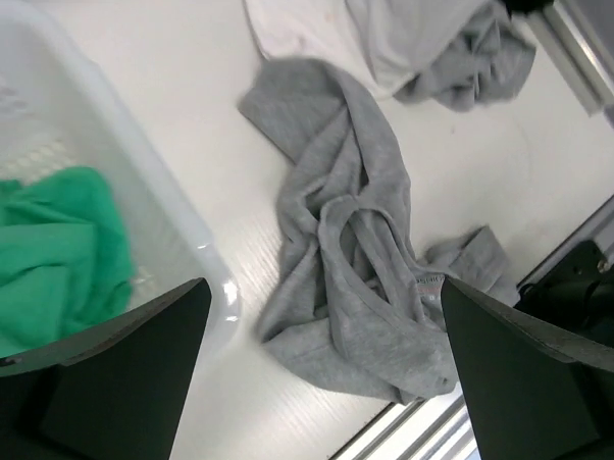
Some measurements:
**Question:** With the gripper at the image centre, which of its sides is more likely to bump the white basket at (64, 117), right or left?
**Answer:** left

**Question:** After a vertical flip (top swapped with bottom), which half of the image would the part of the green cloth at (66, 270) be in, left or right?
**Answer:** left

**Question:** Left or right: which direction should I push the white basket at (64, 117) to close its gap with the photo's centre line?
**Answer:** right

